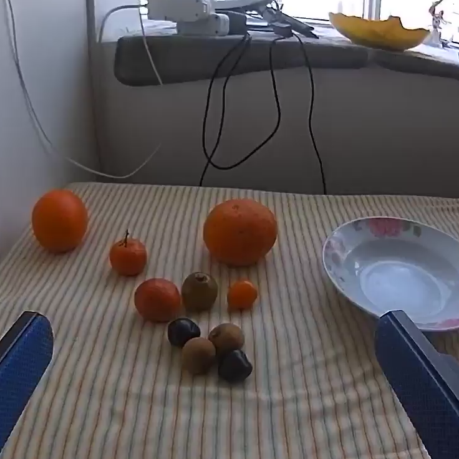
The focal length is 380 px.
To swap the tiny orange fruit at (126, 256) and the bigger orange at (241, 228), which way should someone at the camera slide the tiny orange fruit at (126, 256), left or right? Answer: right
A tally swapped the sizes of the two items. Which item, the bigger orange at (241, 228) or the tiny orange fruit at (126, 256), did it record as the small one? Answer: the bigger orange
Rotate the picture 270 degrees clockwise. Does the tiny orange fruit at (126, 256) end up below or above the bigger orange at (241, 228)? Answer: below
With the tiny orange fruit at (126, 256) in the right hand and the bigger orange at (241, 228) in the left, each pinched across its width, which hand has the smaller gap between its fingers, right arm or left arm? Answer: right arm
